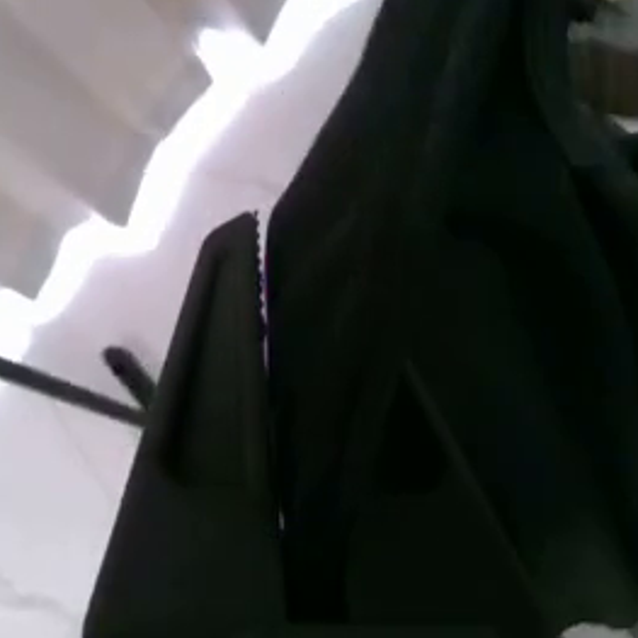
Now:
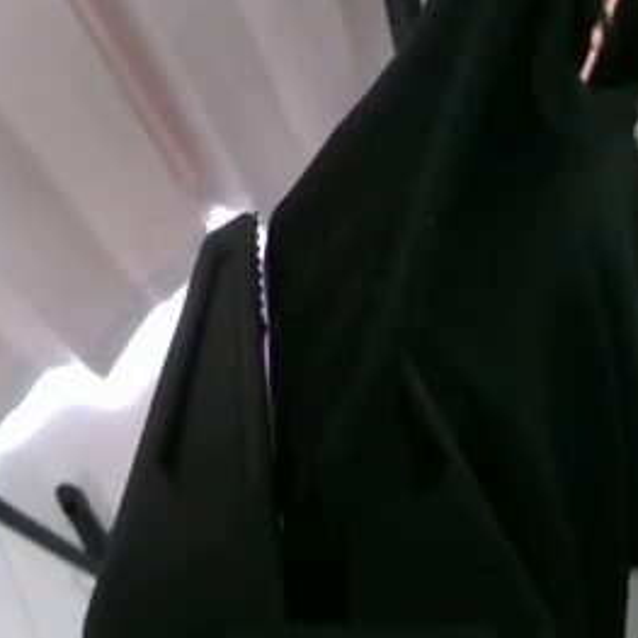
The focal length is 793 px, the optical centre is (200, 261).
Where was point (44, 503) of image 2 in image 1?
[93, 369]
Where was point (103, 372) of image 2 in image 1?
[121, 221]
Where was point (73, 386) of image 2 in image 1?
[97, 241]
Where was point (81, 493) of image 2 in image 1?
[129, 354]
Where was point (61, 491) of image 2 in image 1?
[108, 354]
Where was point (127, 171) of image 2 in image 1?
[113, 7]
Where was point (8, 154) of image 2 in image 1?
out of view
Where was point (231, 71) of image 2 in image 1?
out of view
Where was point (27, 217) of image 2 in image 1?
[16, 75]
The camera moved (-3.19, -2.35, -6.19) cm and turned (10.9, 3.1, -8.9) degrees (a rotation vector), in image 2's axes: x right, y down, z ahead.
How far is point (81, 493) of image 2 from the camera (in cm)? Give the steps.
Same point in image 1: (129, 354)
Lens distortion: small
Without the rotation = (129, 354) rotated by (-10.9, -3.1, 8.9) degrees = (55, 497)
Parallax in x = 55 - 81 = -26 px
Pixels from centre = 55 - 200 = -145 px
Depth = (focal length · move right - pixels from centre · move ahead) / parallax = (793 · (-3.19) - (-145) · (-6.19)) / (-26) = (-2529.67 - 897.55) / (-26) = -3427.22 / (-26) = 131.8 cm
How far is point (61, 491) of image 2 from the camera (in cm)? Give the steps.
Same point in image 1: (108, 354)
Lens distortion: small
Without the rotation = (108, 354) rotated by (-10.9, -3.1, 8.9) degrees = (34, 493)
Parallax in x = 34 - 61 = -27 px
Pixels from centre = 34 - 200 = -166 px
Depth = (focal length · move right - pixels from centre · move ahead) / parallax = (793 · (-3.19) - (-166) · (-6.19)) / (-27) = (-2529.67 - 1027.54) / (-27) = -3557.21 / (-27) = 131.7 cm
